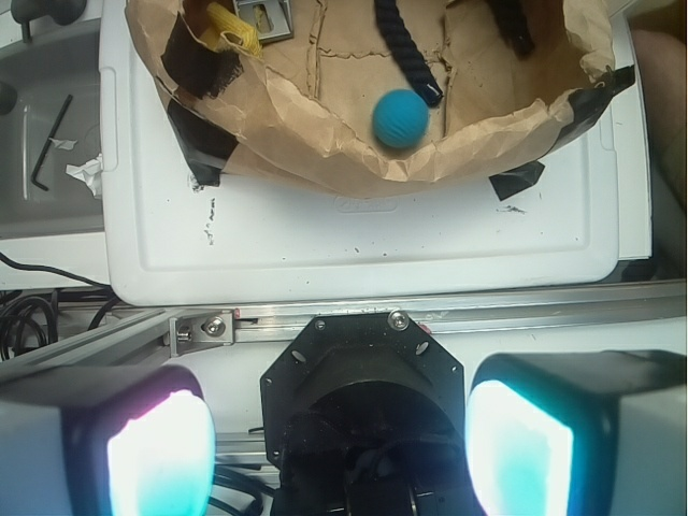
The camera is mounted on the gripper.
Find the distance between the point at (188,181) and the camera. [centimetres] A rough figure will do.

approximately 31 centimetres

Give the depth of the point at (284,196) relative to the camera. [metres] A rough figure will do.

approximately 0.30 metres

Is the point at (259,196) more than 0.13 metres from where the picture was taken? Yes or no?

yes

